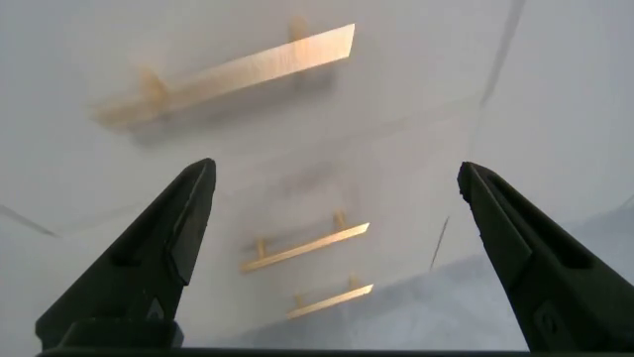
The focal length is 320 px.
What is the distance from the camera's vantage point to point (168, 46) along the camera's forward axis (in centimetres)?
17.7

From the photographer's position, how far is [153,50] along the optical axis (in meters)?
0.18

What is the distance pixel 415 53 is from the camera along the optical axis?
23.0 centimetres

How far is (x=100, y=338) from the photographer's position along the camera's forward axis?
0.06 metres

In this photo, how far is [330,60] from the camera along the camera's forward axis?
21.4 cm

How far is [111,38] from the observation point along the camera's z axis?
165 millimetres

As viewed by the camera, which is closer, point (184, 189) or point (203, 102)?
point (184, 189)

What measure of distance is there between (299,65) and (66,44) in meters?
0.13

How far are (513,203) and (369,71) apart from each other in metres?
0.16

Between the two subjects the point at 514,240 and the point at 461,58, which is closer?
the point at 514,240

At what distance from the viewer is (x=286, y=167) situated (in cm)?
28.2

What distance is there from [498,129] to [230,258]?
0.33 m

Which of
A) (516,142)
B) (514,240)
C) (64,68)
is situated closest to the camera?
(514,240)

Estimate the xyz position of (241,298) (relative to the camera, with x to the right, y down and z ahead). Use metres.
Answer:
(-0.108, 0.177, 0.471)

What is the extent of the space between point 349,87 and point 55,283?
33.1 cm

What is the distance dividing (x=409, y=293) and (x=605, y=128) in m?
0.48

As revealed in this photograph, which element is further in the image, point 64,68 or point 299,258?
point 299,258

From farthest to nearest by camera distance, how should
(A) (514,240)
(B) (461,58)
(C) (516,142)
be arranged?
(C) (516,142) > (B) (461,58) > (A) (514,240)

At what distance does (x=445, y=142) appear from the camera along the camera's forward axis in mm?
323

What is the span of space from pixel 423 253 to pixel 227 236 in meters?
0.38

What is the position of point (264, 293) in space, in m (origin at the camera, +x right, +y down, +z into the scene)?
(-0.075, 0.173, 0.483)

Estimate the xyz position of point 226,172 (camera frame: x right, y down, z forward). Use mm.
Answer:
(-73, -5, 264)

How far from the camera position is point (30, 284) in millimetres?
298
